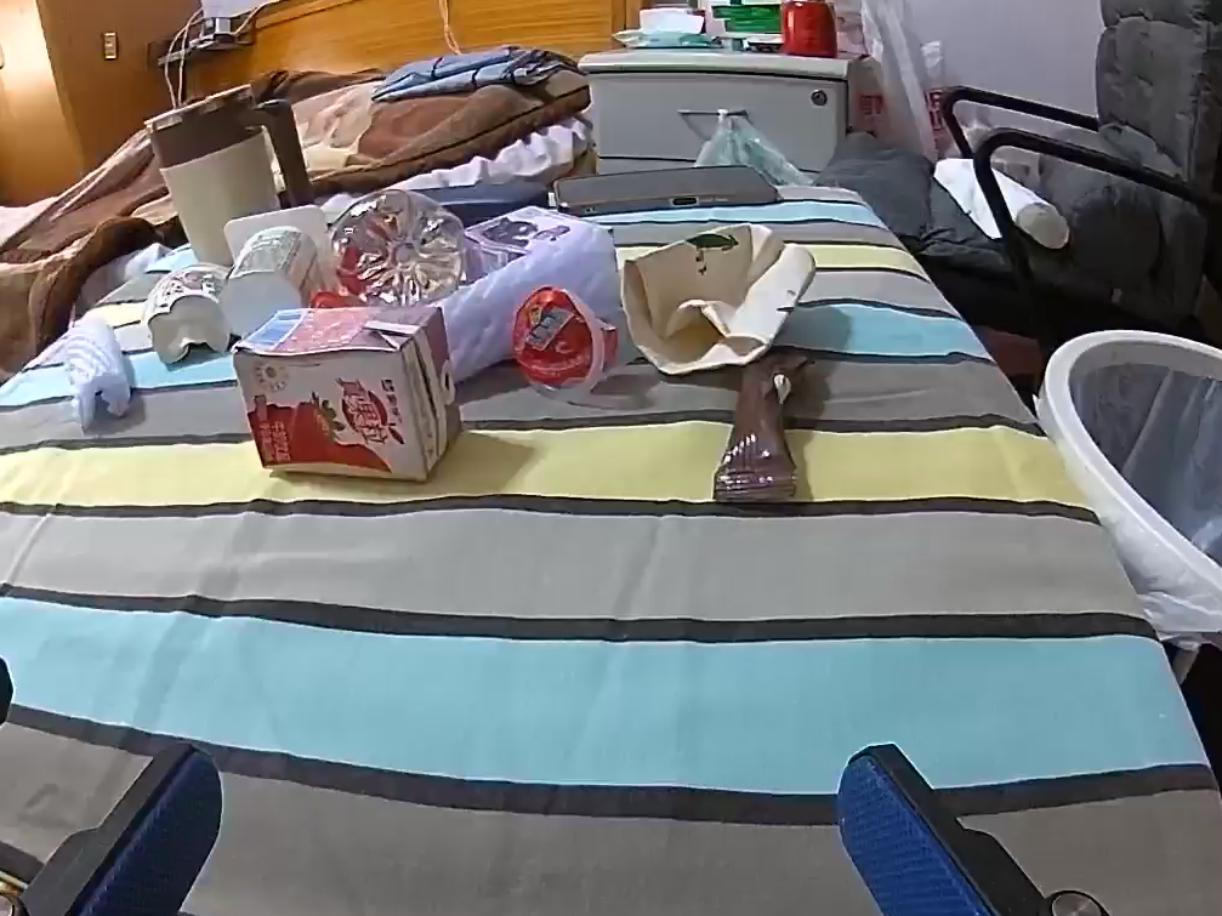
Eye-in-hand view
Question: Poking the brown wrapper near (761,451) so it drifts away from the beige jug near (221,166): left or right side, as the camera sees it?
Answer: Left.

Question: Suppose the image is rotated so its left edge becomes the top edge. Would the beige jug near (221,166) be above or below the phone near (664,191)?
Answer: Above.

Question: Which way could the brown wrapper near (761,451) slide in the image and risk hitting the red-lidded cup near (561,336), right or left?
Answer: Left.

Question: If a sensor reports each object's distance from the lens in meters, which reading would be lower, the phone near (664,191) or the brown wrapper near (761,451)?
Answer: The brown wrapper.

